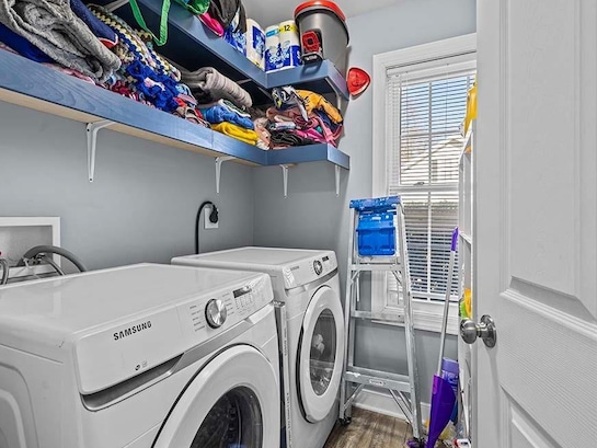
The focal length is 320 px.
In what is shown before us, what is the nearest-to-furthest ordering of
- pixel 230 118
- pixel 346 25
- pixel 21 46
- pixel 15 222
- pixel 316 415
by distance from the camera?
pixel 21 46 → pixel 15 222 → pixel 316 415 → pixel 230 118 → pixel 346 25

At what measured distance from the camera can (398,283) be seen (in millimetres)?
2065

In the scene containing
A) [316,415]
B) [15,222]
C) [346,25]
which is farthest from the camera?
[346,25]

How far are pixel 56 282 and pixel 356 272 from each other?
1469 mm

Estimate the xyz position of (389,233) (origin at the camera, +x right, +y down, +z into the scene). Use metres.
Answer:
(0.55, 0.06, 1.88)

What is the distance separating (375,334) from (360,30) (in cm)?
206

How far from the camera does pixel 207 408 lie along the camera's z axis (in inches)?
30.6

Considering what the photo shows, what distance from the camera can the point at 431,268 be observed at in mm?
2020

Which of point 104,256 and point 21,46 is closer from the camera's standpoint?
point 21,46

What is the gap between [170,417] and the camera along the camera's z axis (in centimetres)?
69

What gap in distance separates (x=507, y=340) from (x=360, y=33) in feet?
7.12

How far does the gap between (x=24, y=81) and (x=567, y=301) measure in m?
1.33

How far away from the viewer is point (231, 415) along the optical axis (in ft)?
3.33

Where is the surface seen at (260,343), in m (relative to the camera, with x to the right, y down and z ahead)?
(-0.12, 0.38, 1.03)

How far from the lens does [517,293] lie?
24.0 inches

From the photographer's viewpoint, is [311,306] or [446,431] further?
[446,431]

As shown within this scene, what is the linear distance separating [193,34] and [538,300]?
158 cm

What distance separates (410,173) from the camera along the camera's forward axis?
210 cm

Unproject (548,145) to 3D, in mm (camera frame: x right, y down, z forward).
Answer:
(412, -130, 504)

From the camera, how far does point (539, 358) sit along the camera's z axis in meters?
0.52

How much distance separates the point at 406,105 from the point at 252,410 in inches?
77.5

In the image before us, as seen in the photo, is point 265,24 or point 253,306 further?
point 265,24

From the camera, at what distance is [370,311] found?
211 centimetres
